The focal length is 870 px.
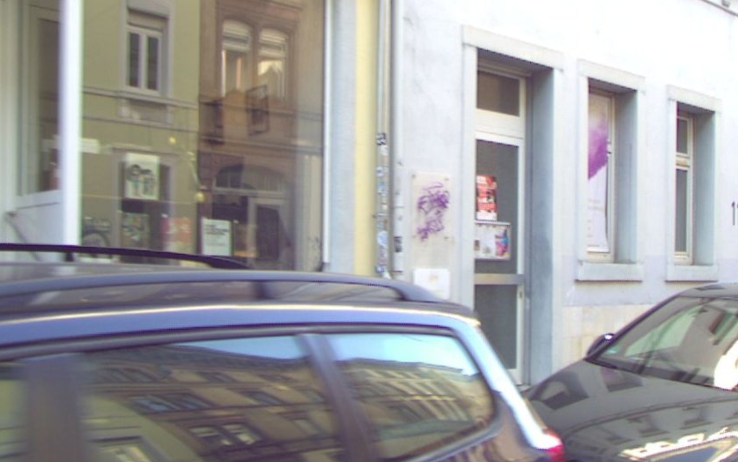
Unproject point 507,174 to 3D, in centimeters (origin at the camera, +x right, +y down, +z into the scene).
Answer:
(141, -55, 902)

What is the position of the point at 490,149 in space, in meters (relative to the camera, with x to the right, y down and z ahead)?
(1.18, -0.77, 8.68)

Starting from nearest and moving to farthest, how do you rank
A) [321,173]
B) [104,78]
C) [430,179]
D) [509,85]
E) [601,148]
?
[321,173] → [430,179] → [509,85] → [601,148] → [104,78]

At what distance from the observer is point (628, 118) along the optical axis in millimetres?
10035

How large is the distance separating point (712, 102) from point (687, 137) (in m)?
0.56

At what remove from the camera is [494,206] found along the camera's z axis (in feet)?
28.4

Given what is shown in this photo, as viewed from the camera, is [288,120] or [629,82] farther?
[629,82]

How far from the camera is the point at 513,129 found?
8969 millimetres

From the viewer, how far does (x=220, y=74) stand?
8971 mm

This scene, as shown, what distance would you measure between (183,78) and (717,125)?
6.61 metres

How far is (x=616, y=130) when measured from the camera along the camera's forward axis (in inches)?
399

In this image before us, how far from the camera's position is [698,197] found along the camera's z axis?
37.1ft

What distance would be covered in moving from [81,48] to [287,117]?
2.69 metres

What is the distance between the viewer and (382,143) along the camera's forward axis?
23.2 feet

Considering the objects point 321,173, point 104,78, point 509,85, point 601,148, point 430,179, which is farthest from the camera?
point 104,78

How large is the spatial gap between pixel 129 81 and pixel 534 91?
186 inches

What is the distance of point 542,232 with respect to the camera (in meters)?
8.94

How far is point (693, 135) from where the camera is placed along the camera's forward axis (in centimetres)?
1134

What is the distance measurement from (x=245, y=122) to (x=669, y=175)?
16.6 feet

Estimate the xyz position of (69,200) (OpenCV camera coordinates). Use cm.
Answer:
(-193, -19, 555)

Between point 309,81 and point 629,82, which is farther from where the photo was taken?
point 629,82

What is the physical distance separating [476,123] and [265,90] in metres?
1.99

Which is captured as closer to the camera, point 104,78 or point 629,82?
point 629,82
